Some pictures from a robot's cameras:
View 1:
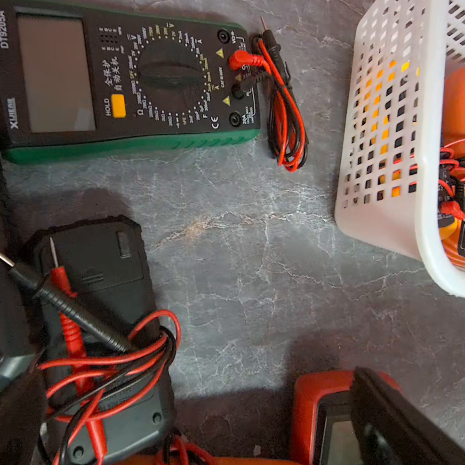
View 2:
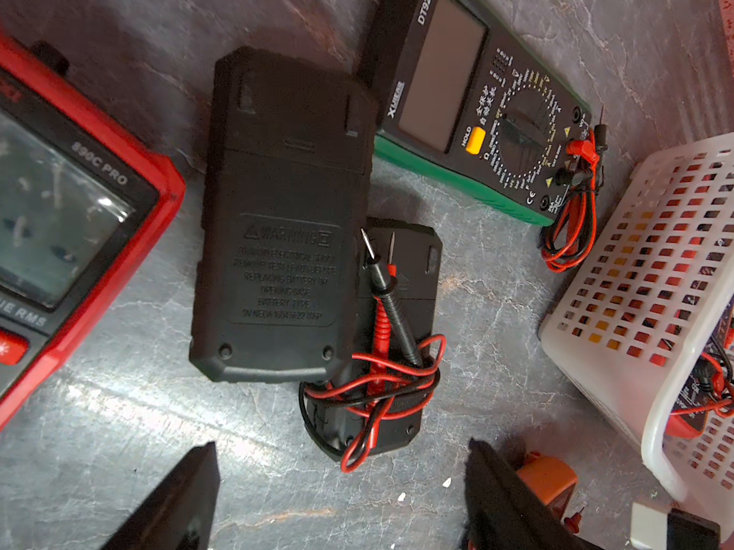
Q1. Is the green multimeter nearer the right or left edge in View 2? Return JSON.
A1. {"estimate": "right"}

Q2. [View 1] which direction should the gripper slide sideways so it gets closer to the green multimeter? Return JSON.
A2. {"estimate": "left"}

